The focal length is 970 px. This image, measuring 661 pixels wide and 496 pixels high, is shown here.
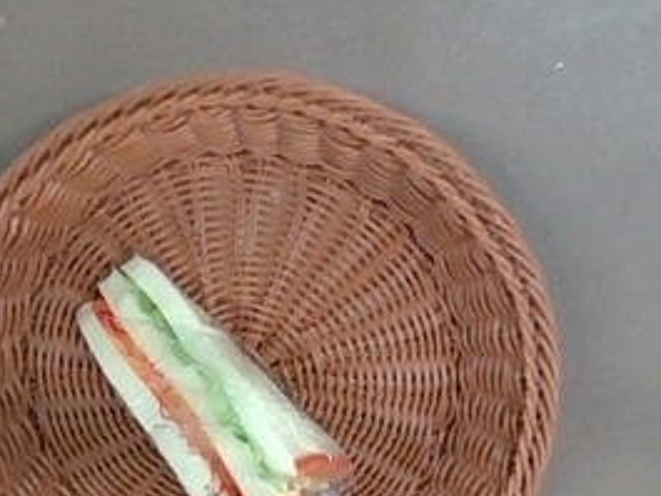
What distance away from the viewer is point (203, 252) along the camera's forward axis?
1.534 ft

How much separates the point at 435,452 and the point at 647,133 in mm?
188

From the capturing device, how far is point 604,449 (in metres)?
0.513

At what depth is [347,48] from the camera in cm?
47.3

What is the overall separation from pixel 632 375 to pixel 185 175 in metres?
0.249

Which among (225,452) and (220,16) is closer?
(225,452)

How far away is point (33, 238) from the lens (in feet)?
1.469

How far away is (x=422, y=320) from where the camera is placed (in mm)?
480

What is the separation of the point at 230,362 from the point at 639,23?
0.830 feet

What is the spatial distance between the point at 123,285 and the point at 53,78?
0.358ft

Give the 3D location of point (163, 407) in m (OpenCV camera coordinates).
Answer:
(-0.072, 0.068, 0.407)

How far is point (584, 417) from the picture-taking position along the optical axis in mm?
509

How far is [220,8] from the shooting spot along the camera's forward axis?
0.467 metres

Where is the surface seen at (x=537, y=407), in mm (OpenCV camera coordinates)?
(94, 73, 446)

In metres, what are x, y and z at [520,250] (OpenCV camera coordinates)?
(0.082, 0.002, 0.434)

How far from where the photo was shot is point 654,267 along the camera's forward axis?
499 mm

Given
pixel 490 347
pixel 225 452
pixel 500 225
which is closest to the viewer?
pixel 225 452

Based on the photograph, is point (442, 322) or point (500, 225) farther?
point (442, 322)

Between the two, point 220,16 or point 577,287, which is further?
point 577,287

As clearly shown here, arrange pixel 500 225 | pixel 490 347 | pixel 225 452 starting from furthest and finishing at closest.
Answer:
1. pixel 490 347
2. pixel 500 225
3. pixel 225 452

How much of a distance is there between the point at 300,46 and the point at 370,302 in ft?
0.418

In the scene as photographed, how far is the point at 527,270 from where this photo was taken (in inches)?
17.19

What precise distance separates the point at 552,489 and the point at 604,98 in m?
0.203
